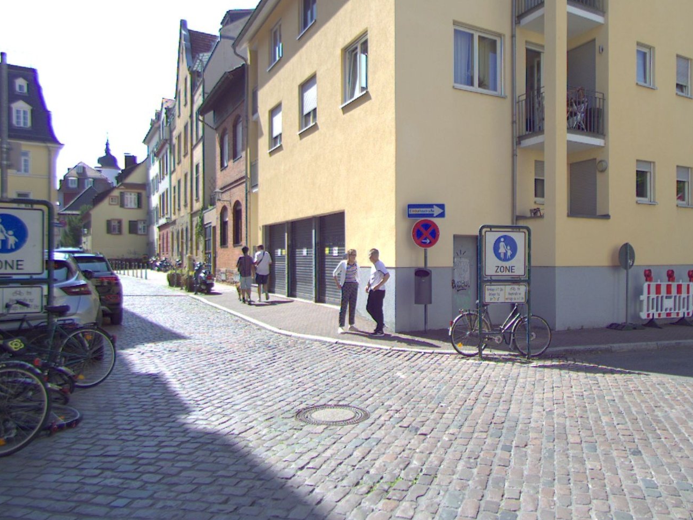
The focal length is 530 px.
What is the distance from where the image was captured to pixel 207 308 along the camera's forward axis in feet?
49.5

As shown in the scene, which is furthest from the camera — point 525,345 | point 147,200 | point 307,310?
point 147,200

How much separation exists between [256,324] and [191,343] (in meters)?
2.93

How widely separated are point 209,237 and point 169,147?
1946 cm

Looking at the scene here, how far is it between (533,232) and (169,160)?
128ft

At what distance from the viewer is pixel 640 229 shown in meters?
12.3

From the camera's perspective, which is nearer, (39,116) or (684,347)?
(684,347)

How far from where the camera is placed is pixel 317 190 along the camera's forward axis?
14.6m

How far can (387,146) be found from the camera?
11.0 meters

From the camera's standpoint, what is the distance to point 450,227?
1141 centimetres

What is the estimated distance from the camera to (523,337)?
859 cm

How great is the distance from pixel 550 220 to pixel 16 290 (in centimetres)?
942

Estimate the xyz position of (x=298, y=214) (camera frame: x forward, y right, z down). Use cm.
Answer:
(1684, -148, -136)

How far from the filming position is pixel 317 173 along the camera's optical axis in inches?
576

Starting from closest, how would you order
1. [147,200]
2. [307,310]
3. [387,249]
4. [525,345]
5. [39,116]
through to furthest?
1. [525,345]
2. [387,249]
3. [307,310]
4. [39,116]
5. [147,200]

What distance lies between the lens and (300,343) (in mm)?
9396

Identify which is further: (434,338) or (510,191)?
(510,191)

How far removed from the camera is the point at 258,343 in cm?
910

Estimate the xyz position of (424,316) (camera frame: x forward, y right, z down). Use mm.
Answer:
(11194, 1667, 1173)

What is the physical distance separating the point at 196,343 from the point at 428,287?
484 cm

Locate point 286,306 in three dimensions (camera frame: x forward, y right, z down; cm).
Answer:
(1441, -157, 119)

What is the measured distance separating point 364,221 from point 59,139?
1479 inches

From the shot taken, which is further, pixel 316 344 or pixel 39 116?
pixel 39 116
